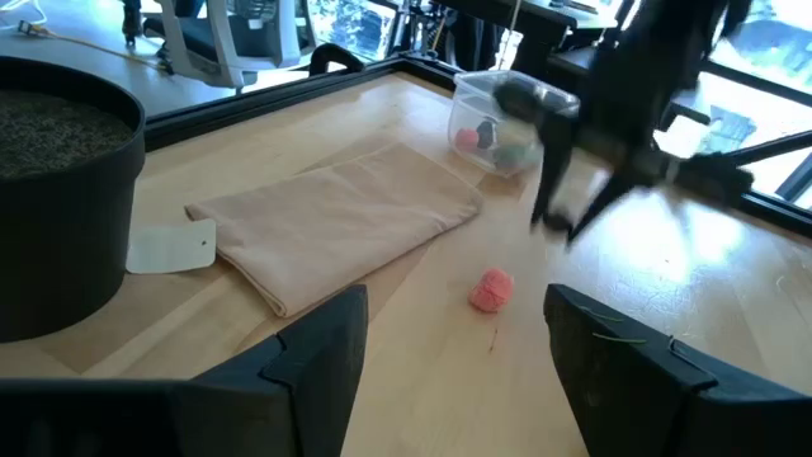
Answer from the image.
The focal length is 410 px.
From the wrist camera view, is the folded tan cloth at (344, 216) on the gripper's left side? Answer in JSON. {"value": true}
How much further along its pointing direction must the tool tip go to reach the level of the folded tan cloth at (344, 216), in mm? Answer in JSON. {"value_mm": 211}
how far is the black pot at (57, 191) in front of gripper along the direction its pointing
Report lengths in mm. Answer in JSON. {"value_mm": 53}
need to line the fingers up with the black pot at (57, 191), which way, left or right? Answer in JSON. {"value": "left"}
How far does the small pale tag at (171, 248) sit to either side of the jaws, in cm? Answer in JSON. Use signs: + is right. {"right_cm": -15.5}
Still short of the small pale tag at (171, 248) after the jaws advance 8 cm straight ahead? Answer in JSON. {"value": true}
